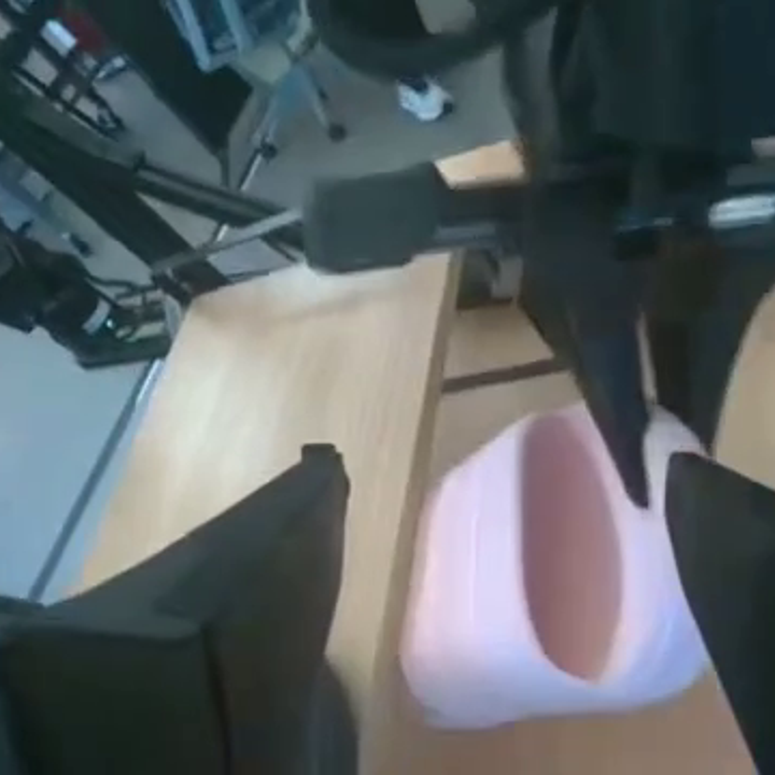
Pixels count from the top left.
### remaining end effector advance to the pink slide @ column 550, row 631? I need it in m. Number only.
0.086

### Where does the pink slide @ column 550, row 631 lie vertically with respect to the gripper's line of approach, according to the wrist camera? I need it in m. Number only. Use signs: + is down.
0.098

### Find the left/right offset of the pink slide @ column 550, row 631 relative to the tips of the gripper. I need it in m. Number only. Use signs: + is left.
-0.025

